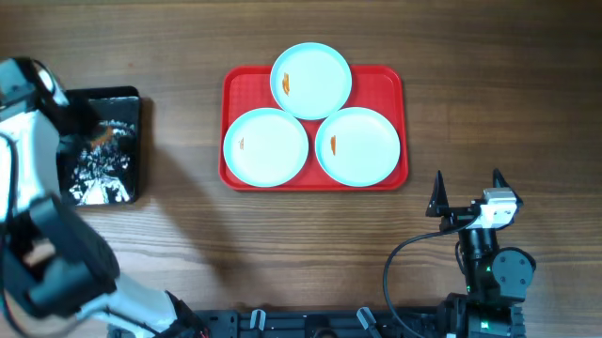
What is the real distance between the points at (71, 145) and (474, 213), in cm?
70.2
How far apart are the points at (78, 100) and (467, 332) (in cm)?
74.3
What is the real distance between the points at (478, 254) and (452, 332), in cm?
13.7
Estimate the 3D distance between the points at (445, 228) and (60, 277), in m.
0.562
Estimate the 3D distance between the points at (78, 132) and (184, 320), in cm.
37.3
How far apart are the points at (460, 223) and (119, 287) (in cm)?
50.9
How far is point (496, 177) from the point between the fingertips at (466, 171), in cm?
5.0
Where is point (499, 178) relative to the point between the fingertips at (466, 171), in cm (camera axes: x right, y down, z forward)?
4.8, 1.3, -2.0
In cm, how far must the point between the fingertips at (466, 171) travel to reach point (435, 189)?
6.1
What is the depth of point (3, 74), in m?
0.623
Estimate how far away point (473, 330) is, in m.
0.627
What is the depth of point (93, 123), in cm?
76.0
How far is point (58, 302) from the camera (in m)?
0.470
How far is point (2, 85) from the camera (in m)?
0.624
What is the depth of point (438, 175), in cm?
73.5
